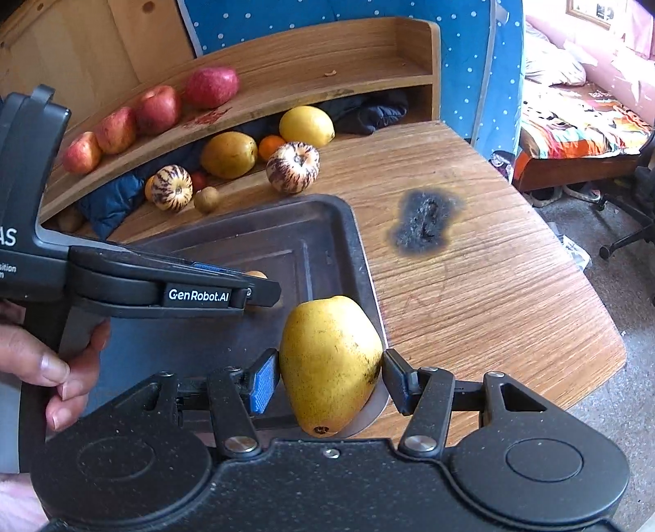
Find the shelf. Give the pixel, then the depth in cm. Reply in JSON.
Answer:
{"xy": [328, 53], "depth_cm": 34.3}

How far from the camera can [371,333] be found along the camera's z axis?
13.8 centimetres

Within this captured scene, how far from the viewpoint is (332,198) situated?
264mm

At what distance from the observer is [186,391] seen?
0.279 ft

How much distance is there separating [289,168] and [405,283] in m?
0.147

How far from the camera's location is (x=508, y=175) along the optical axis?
0.491 metres

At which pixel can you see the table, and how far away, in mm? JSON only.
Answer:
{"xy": [491, 287], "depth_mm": 205}

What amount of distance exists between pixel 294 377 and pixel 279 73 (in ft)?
1.332

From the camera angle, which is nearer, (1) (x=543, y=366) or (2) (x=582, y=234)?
(1) (x=543, y=366)

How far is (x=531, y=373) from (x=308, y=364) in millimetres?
148

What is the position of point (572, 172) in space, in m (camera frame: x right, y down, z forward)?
(1.058, -0.477, 0.966)

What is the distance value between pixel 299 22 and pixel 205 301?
40.9cm

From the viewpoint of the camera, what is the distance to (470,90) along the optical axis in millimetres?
388

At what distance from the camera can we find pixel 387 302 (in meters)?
0.213

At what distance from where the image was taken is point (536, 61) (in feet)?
3.830

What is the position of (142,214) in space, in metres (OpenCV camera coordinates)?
(-0.244, -0.087, 0.335)

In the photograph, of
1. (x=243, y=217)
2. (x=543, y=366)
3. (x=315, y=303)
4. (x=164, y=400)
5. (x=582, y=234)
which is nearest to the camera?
(x=164, y=400)

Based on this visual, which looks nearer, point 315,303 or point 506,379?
point 506,379

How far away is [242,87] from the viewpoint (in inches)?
13.96
